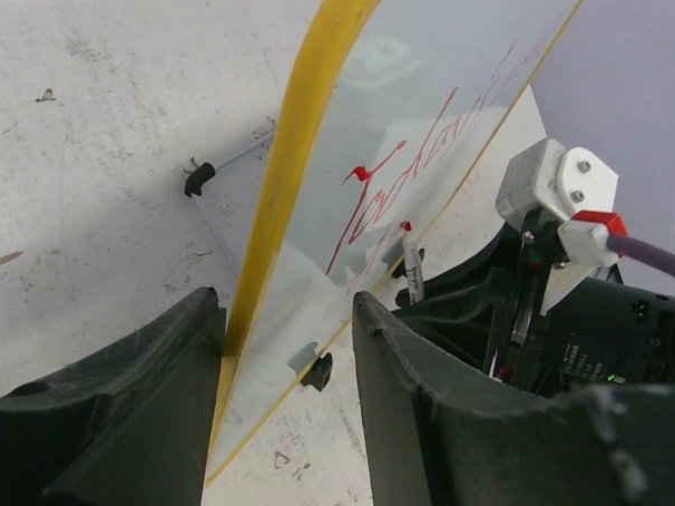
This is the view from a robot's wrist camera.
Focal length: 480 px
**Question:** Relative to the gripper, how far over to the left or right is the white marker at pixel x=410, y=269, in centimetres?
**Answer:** right 7.6cm

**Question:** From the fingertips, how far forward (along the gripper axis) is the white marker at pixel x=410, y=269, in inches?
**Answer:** around 4.3in

